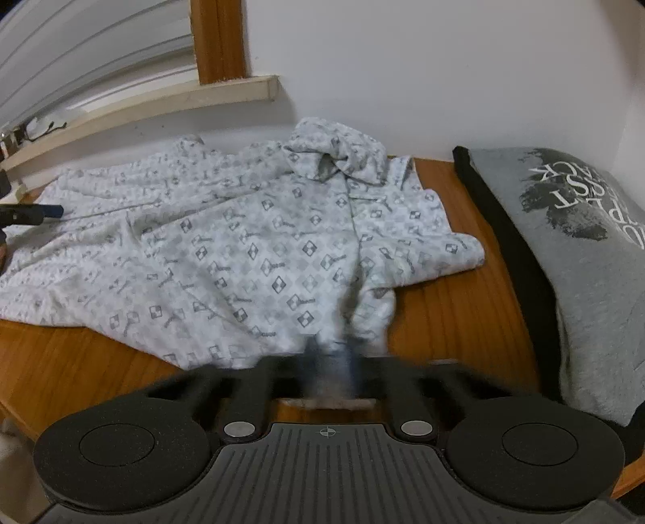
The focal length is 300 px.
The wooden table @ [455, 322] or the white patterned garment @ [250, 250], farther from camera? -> The white patterned garment.
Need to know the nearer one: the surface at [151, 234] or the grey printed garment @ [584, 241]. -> The grey printed garment @ [584, 241].
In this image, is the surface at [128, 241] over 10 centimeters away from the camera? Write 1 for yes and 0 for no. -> 1
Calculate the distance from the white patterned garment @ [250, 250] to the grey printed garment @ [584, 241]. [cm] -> 26.6 centimeters.
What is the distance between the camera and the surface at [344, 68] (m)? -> 0.313 meters.
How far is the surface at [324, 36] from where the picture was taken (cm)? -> 28.4 centimeters.
